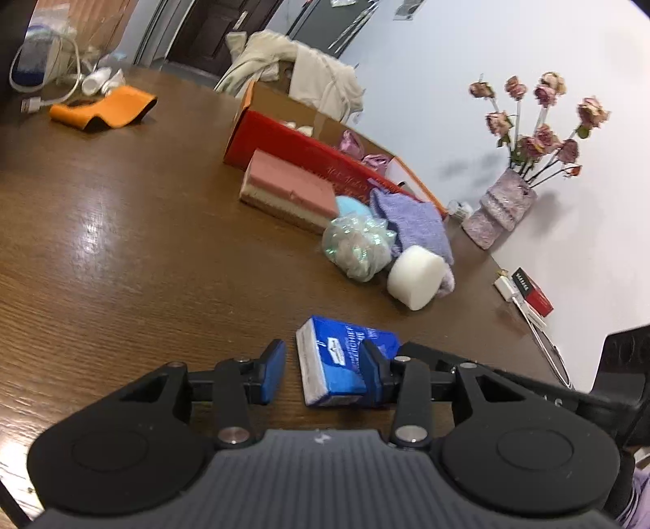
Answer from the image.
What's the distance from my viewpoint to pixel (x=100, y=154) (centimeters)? 21.0 cm
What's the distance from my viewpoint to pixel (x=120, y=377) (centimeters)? 11.7 cm
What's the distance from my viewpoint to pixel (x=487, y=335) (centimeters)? 39.2 cm
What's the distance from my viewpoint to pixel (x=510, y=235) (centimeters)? 80.7 cm
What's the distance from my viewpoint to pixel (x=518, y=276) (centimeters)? 65.7 cm
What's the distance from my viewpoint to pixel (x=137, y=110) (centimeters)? 26.9 cm
